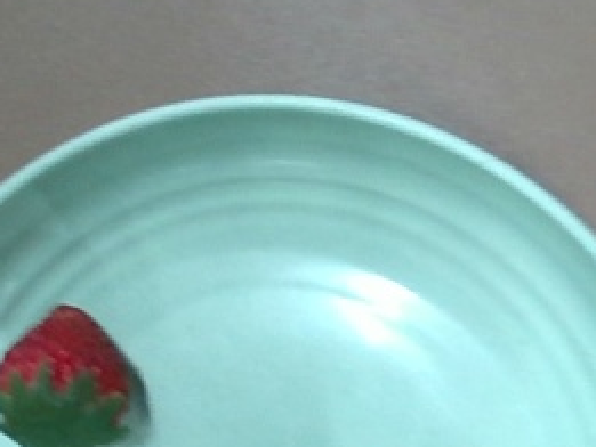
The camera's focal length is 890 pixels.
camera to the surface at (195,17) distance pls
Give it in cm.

23.1 cm.

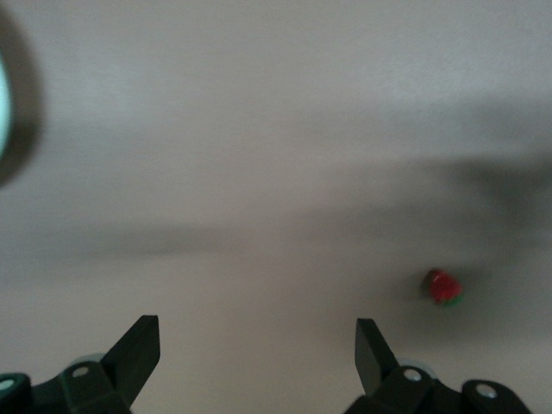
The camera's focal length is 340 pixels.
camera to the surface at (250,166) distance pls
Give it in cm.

30.5 cm.

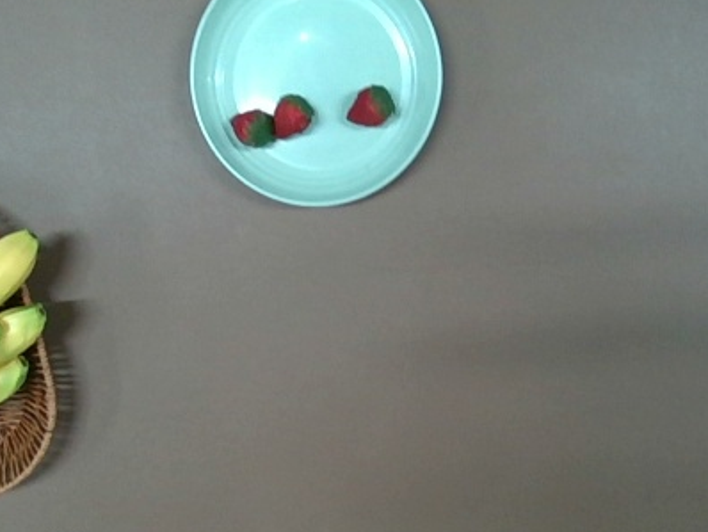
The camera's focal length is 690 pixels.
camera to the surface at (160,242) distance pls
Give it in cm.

59.4 cm.

